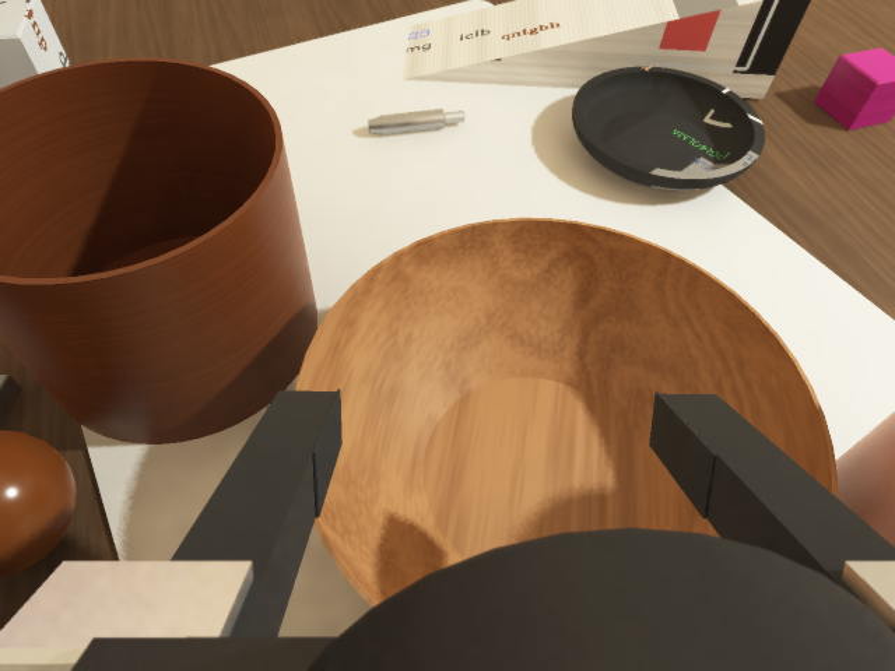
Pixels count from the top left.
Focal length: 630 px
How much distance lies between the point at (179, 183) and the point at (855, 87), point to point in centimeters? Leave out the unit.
32.3
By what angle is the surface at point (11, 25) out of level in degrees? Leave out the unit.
1
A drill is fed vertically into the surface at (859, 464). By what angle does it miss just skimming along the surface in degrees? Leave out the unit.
0
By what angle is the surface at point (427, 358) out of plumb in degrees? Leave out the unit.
45
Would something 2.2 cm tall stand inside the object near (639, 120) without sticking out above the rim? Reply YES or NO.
NO
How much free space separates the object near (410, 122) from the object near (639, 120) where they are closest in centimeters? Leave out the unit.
5.2
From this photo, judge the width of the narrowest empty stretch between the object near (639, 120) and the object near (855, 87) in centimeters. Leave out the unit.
6.2
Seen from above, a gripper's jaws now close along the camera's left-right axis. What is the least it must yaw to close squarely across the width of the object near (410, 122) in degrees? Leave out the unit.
74
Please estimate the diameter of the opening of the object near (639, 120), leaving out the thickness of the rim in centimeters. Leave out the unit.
8.0
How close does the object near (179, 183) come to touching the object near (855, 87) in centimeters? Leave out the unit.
28.6
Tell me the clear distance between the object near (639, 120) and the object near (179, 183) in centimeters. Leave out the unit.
13.9
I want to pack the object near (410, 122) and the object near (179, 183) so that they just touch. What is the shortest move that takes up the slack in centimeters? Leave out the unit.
8.4
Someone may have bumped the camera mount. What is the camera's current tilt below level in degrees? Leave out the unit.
53
